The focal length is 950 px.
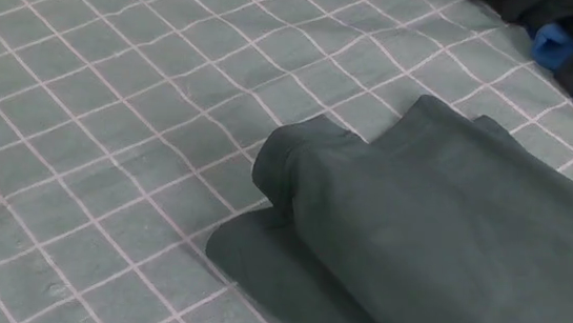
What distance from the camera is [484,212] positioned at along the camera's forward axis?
0.597 metres

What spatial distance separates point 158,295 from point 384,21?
0.338m

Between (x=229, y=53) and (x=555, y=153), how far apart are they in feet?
0.849

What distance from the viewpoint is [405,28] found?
0.791 m

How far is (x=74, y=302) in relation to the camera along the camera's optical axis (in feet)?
1.852

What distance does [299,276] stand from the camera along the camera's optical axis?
55.3 centimetres

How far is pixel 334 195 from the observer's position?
542mm

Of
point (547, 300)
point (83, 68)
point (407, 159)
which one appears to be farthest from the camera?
point (83, 68)

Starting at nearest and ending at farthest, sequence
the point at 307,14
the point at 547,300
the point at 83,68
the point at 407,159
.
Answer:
the point at 547,300, the point at 407,159, the point at 83,68, the point at 307,14

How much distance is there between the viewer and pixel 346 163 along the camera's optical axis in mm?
560

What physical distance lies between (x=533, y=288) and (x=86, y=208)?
0.287 meters

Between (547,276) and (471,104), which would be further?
(471,104)

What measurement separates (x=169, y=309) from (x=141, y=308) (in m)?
0.017

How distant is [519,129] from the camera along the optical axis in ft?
2.316

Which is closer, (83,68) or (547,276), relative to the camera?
(547,276)

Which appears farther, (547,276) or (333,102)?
(333,102)

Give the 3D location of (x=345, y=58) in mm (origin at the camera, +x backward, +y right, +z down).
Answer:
(-757, 46, -80)

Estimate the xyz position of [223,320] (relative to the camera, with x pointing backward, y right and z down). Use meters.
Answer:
(-0.562, -0.038, 0.095)

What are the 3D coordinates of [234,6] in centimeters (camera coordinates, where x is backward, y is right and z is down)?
(-80.2, -4.3, -12.7)

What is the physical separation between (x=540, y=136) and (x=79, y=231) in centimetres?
33.8

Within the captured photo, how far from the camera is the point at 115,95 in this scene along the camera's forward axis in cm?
70.8

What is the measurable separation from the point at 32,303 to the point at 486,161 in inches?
12.67

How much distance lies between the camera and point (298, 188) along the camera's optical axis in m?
0.557
